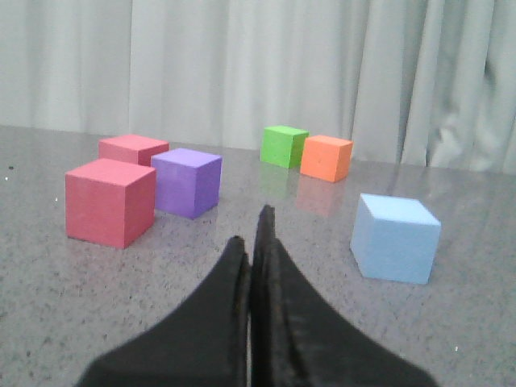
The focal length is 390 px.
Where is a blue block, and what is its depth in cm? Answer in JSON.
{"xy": [395, 239], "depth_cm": 34.7}
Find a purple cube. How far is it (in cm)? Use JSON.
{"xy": [189, 173], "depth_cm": 42.6}
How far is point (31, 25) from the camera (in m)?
0.713
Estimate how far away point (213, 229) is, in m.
0.421
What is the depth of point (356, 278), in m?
0.355
